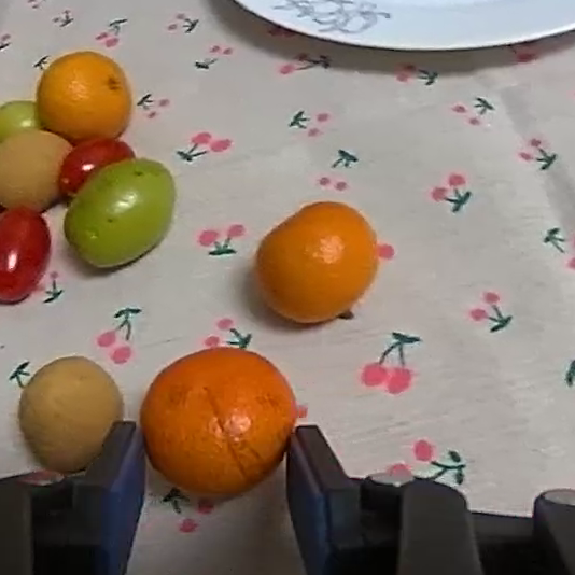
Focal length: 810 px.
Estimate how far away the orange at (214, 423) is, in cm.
15.6
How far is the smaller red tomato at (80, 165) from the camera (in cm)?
25.5
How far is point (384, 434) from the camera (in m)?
0.182
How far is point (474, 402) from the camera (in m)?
0.179
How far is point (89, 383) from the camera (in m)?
0.194
